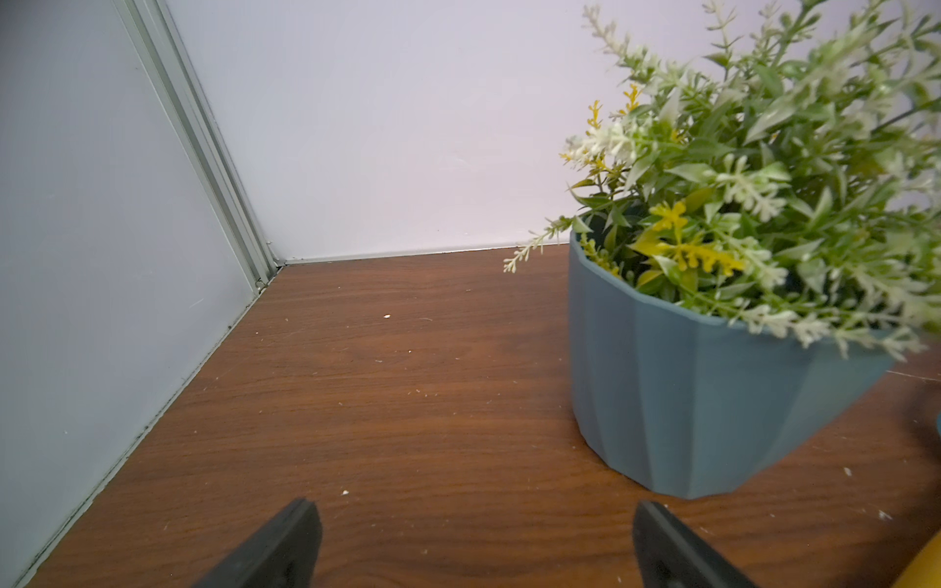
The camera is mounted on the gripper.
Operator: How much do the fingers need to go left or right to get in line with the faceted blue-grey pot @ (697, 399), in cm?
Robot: Probably 9.0cm right.
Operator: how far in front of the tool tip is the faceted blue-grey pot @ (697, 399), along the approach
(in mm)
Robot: Approximately 41mm.
